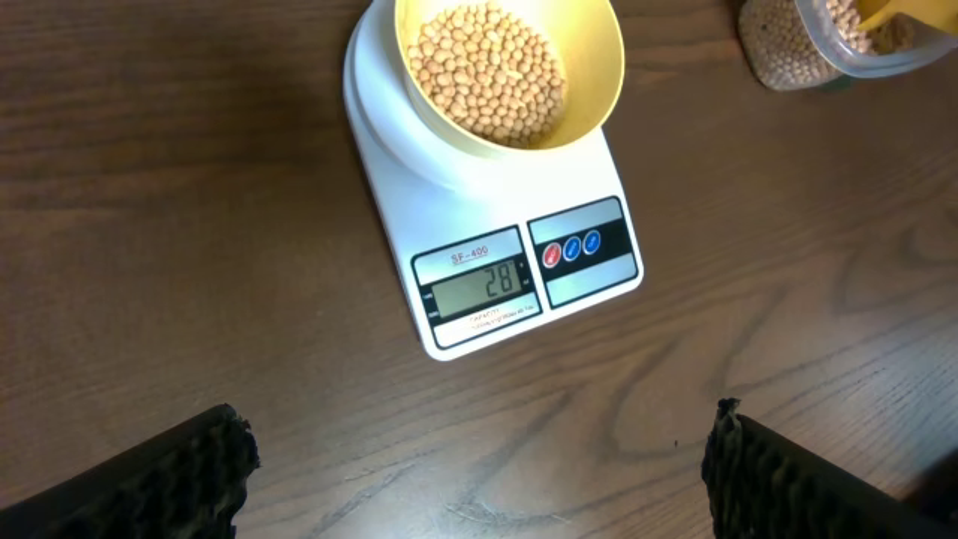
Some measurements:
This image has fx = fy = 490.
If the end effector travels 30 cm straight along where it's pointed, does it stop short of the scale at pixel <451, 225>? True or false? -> false
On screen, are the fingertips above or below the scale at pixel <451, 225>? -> In the picture, the fingertips are below the scale at pixel <451, 225>.
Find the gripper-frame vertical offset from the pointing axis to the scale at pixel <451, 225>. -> The up/down offset of the scale at pixel <451, 225> from the tool axis, in the tool frame, is 2.7 cm down.
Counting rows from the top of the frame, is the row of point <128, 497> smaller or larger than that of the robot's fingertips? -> The row number is larger for point <128, 497>.
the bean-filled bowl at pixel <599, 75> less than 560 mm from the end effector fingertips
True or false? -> true
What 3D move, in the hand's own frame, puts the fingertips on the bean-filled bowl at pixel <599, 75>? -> It's 6.3 cm to the right, 5.1 cm up and 21.3 cm forward in the gripper's frame.
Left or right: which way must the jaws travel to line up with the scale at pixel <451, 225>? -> Left, no doubt.
